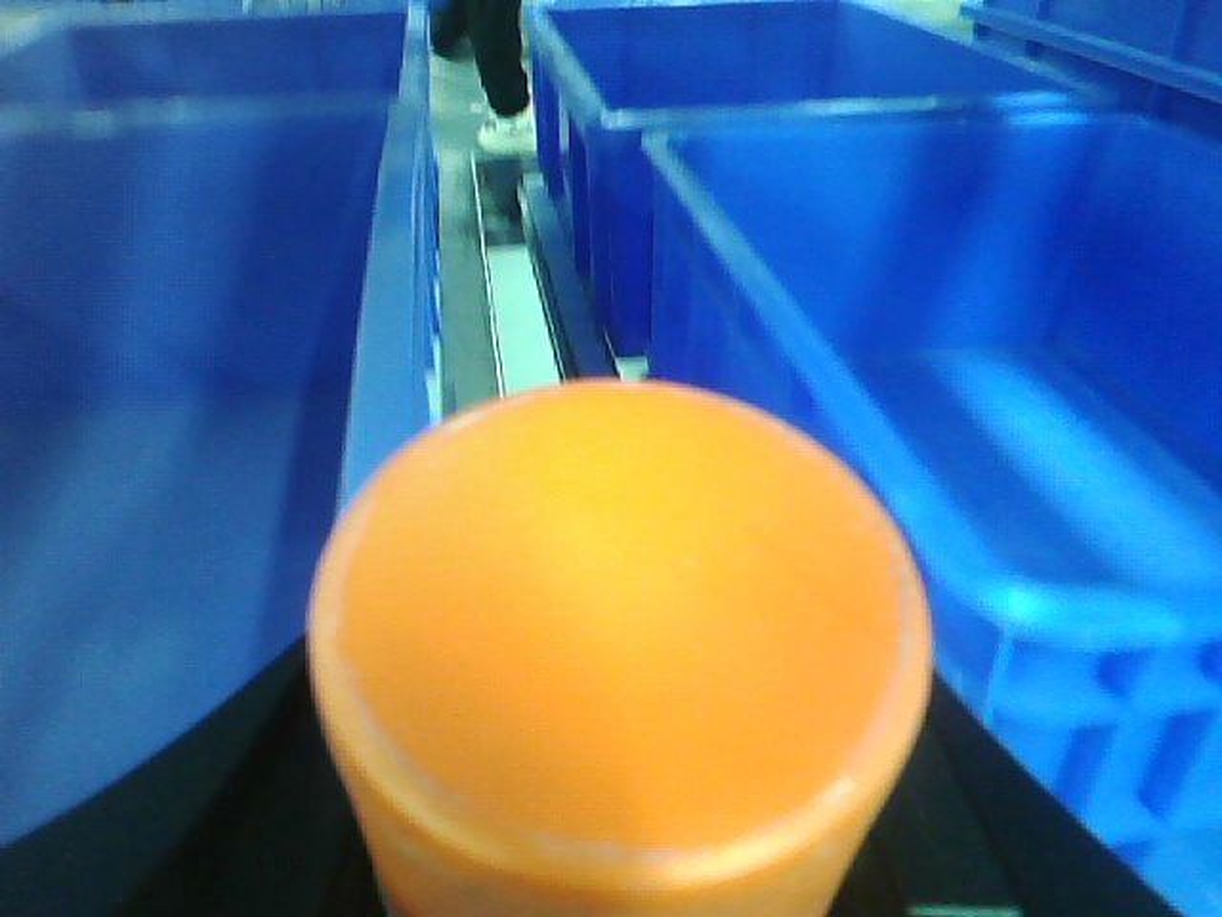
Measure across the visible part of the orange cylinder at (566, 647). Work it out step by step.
True size ~ 4.9 cm
Endpoints: (308, 647), (930, 647)
Apparent size = 930 - 308 = 622 px
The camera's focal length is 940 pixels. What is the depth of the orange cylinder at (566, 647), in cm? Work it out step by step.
Depth = focal length * true size / apparent size = 940 * 4.9 / 622 = 7.4 cm
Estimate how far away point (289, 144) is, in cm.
51.0
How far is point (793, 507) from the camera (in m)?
0.083
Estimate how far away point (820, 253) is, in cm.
59.2
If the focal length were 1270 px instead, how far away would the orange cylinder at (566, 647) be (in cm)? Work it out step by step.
Depth = focal length * true size / apparent size = 1270 * 4.9 / 622 = 10.0 cm
